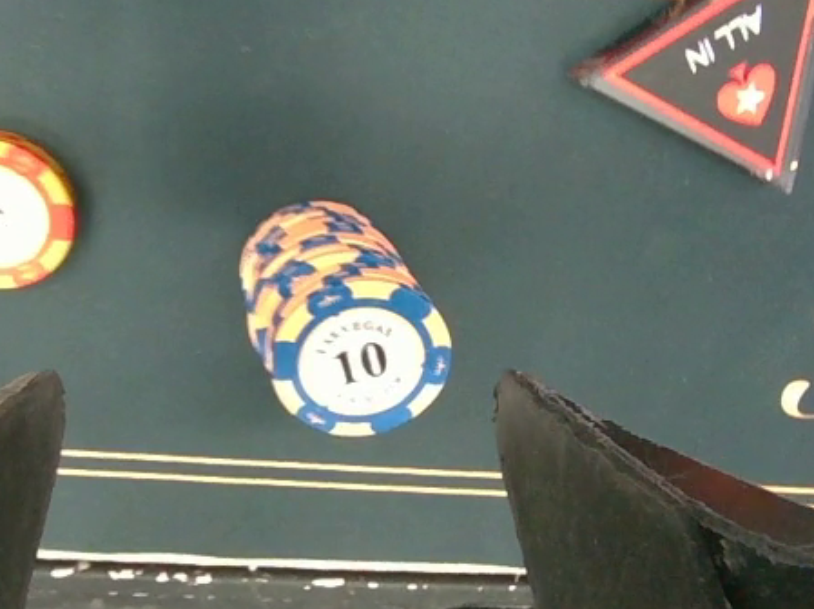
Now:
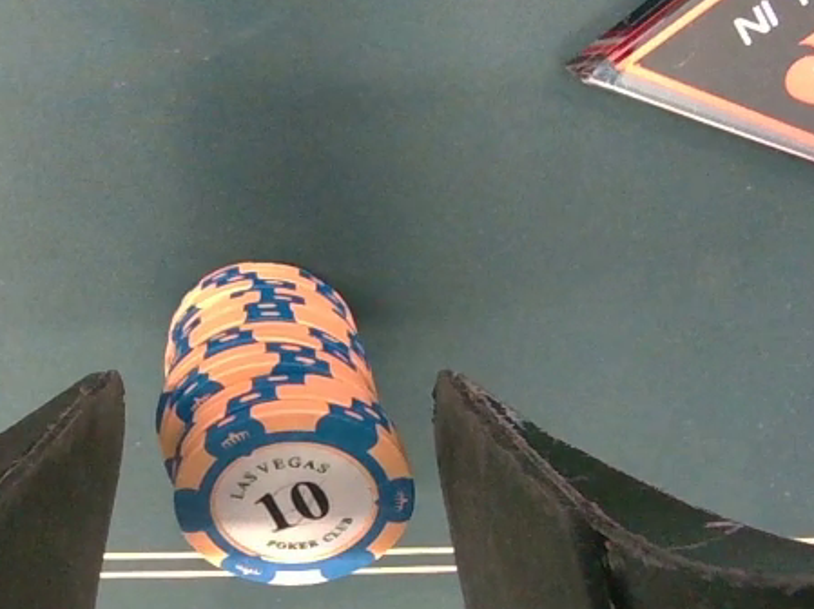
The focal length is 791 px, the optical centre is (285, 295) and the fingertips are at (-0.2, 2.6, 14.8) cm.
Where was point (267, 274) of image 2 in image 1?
[333, 208]
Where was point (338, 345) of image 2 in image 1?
[394, 255]
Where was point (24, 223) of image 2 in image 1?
[146, 151]
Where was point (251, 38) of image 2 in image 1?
[342, 26]
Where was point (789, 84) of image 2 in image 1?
[719, 103]
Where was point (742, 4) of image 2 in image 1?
[692, 40]
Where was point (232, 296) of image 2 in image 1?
[310, 218]
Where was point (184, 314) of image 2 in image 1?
[266, 233]
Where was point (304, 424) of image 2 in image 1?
[382, 293]
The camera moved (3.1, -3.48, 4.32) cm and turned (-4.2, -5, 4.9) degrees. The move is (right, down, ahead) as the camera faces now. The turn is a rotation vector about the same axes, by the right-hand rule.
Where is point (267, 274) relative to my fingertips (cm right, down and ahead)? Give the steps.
Match in image 1: (333, 208)
Lens distortion: small
Corrected for the turn = (333, 208) rotated by (4.2, 5, -4.9) degrees = (393, 141)
Parallax in y = 141 - 274 = -133 px
Pixels from centre = 141 - 295 = -154 px
Depth = (focal length · move down - pixels from centre · move ahead) / parallax = (791 · (-3.48) - (-154) · 4.32) / (-133) = (-2752.68 - (-665.28)) / (-133) = -2087.4 / (-133) = 15.7 cm
Right of the camera = (x - centre x) · depth / focal length = (267 - 285) · 15.7 / 791 = -0.4 cm
Down from the camera = (y - centre y) · depth / focal length = (274 - 295) · 15.7 / 791 = -0.4 cm
From the fingertips = (right, down, depth) - fingertips = (-0.4, -0.4, 15.7) - (-0.2, 2.6, 14.8) = (-0.2, -3.0, 0.9) cm
Would closing now pinch that exact spot? no
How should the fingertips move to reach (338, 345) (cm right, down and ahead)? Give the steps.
Match in image 1: (394, 255)
Lens distortion: small
Corrected for the turn = (394, 255) rotated by (4.2, 5, -4.9) degrees = (460, 183)
Parallax in y = 183 - 345 = -162 px
Pixels from centre = 183 - 295 = -112 px
Depth = (focal length · move down - pixels from centre · move ahead) / parallax = (791 · (-3.48) - (-112) · 4.32) / (-162) = (-2752.68 - (-483.84)) / (-162) = -2268.84 / (-162) = 14.0 cm
Right of the camera = (x - centre x) · depth / focal length = (338 - 285) · 14.0 / 791 = 0.9 cm
Down from the camera = (y - centre y) · depth / focal length = (345 - 295) · 14.0 / 791 = 0.9 cm
From the fingertips = (right, down, depth) - fingertips = (0.9, 0.9, 14.0) - (-0.2, 2.6, 14.8) = (1.1, -1.7, -0.8) cm
Would closing now pinch that exact spot? maybe
